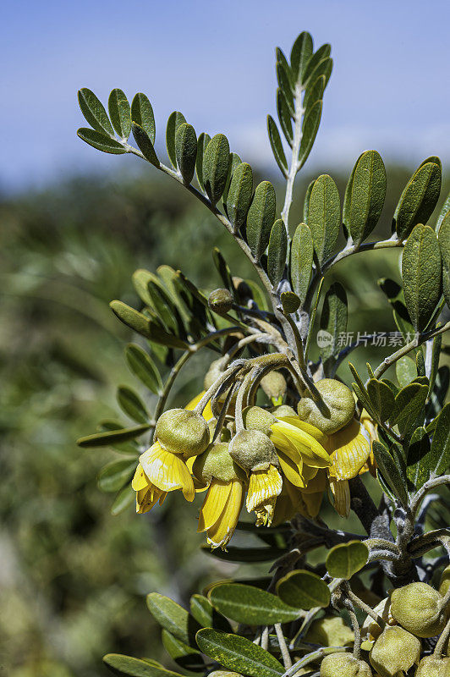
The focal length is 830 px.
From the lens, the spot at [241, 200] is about 8.6 inches away.
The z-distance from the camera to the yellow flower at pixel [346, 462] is 7.8 inches.
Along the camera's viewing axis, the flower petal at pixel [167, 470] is 7.6 inches out.
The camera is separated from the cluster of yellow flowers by 7.4 inches.
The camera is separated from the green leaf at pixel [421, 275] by 7.7 inches.
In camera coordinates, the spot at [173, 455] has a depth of 7.8 inches.
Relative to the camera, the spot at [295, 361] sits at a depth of 8.1 inches.
